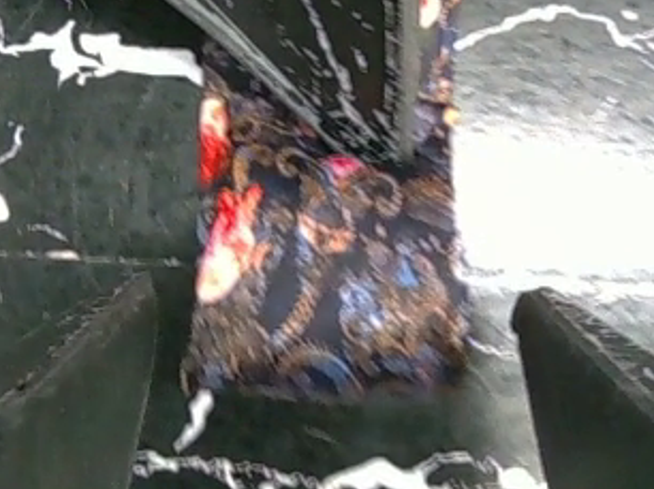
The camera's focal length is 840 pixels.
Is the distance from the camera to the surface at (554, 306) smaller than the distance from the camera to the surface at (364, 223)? Yes.
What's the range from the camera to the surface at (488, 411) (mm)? Approx. 176 mm.
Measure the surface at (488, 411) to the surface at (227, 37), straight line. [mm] Approx. 93 mm.
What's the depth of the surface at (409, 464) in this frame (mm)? Approx. 175 mm.
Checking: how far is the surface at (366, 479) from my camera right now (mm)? Approx. 175 mm.
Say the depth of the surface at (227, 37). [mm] Approx. 146 mm.
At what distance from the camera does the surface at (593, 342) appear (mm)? Approx. 115 mm.
